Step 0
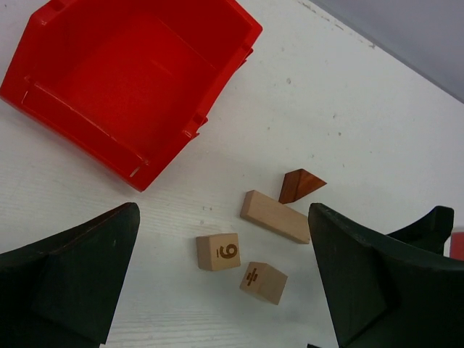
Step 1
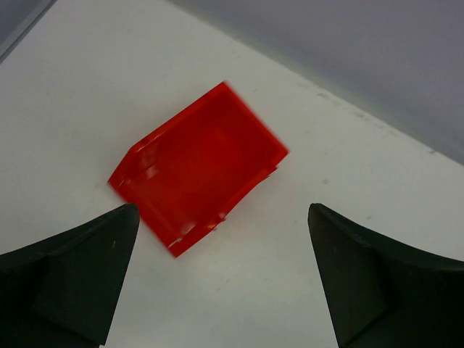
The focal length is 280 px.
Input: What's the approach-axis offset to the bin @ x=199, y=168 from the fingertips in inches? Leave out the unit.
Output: 7.3
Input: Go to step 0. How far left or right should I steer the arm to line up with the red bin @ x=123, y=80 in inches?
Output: left: 3.8
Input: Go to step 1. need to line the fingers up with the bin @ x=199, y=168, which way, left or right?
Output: left
